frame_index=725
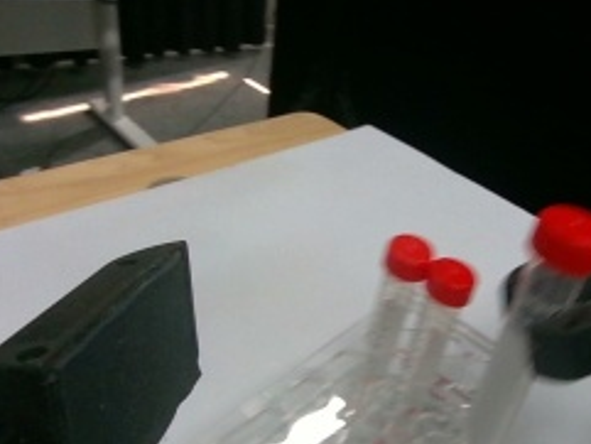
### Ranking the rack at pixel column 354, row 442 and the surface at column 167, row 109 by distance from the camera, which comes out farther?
The surface at column 167, row 109 lies farther out.

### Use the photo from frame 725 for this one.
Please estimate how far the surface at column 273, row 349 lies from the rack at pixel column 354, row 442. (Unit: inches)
The distance is about 5.3 in.

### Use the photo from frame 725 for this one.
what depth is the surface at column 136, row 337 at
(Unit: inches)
About 3.2 in from the camera.

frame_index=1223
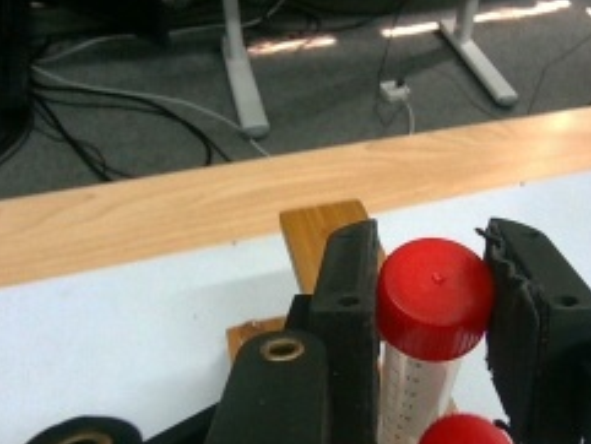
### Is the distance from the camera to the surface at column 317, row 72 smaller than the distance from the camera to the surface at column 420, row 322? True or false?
false

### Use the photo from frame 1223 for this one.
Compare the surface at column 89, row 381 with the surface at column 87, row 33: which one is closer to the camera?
The nearer one is the surface at column 89, row 381.

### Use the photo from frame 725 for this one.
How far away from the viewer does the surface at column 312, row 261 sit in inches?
Depth: 16.3 in.

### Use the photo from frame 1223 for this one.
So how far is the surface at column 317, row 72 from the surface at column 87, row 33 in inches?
About 29.3 in apart.

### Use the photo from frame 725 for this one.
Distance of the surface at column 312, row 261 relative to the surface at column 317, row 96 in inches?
About 49.8 in apart.

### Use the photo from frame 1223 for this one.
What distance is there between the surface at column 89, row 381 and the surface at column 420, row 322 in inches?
Looks like 8.8 in.

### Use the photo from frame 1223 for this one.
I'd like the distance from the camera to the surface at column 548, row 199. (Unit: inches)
13.6 in from the camera.

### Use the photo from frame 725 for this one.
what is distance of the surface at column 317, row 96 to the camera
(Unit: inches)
Close to 63.4 in.

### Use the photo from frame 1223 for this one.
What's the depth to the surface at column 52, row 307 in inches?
Maybe 11.7 in.

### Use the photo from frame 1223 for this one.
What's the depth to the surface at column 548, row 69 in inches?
About 65.3 in from the camera.

